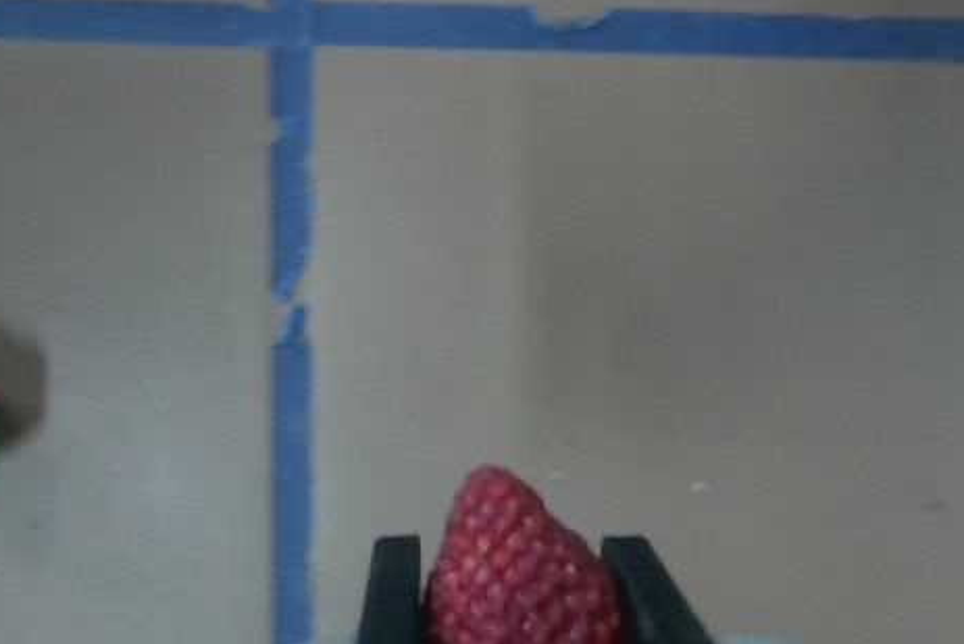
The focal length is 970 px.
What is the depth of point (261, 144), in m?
0.218
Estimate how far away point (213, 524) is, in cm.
22.8
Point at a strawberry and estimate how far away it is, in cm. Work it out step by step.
Pixel: (523, 599)
Opposite edges: (427, 605), (619, 605)
Apparent size = 619 - 427 = 192 px
True size ≈ 2.7 cm
Depth = focal length × true size / apparent size = 970 × 2.7 / 192 = 13.6 cm
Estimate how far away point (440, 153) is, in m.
0.219
